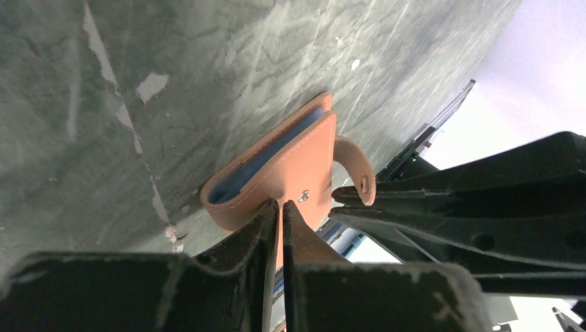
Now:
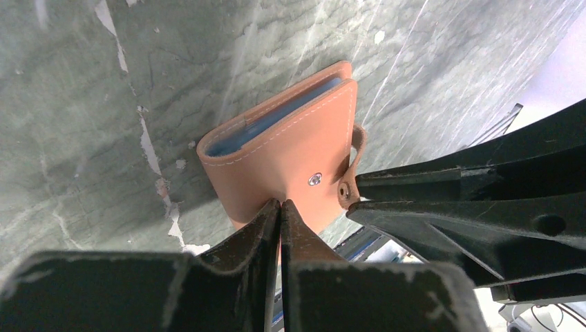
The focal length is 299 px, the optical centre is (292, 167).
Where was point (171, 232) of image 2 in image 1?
hidden
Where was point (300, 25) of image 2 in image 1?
[289, 75]
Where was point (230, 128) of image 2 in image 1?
[229, 173]
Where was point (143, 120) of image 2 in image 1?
[154, 185]
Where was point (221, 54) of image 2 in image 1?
[221, 117]
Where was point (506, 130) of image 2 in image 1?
[461, 104]
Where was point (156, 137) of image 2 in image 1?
[165, 195]
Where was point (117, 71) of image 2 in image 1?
[133, 155]
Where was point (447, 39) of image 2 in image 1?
[412, 49]
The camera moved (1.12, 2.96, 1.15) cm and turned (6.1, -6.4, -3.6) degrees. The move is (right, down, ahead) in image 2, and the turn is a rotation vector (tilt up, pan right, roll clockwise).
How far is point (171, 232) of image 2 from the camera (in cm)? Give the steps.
Match in image 1: hidden, so can't triangulate
Depth by eye ≈ 13.5 cm
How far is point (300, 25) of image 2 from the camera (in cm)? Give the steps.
Match in image 1: (289, 75)
Lens distortion: small
Corrected for the turn = (289, 75) rotated by (-6.1, 6.4, 3.6) degrees = (327, 109)
Shift in y = 109 - 25 = 84 px
Pixels from centre = 109 - 167 = -58 px
Depth = (focal length × move down - pixels from centre × move ahead) / shift = (299 × 2.96 - (-58) × 1.15) / 84 = (885.04 - (-66.7)) / 84 = 951.74 / 84 = 11.3 cm
